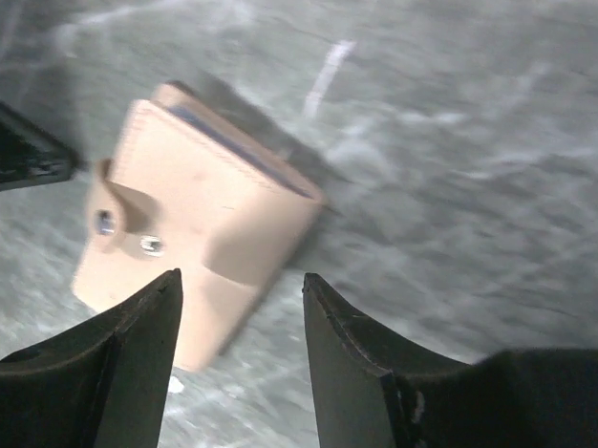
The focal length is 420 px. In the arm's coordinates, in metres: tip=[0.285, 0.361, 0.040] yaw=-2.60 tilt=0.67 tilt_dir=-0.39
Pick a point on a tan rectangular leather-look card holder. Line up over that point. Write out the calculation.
Tan rectangular leather-look card holder: pixel (202, 207)
Where the gripper would land: (254, 267)
Error right in the image ≈ -0.019 m
Error up in the image ≈ 0.023 m
Image right, in the arm's axes = (cos(yaw), sin(yaw)) = (cos(-2.60), sin(-2.60)) = (-0.857, -0.516)
Image up, in the arm's axes = (-sin(yaw), cos(yaw)) = (0.516, -0.857)
Move = error right * image right + error up * image up = -0.019 * (-0.857, -0.516) + 0.023 * (0.516, -0.857) = (0.028, -0.010) m
Goal = tip + move = (0.285, 0.361) + (0.028, -0.010) = (0.313, 0.351) m
Distance to move = sqrt(0.028^2 + (-0.010)^2) = 0.030 m
Lined up already (within 0.02 m)? 0.030 >= 0.02, so no
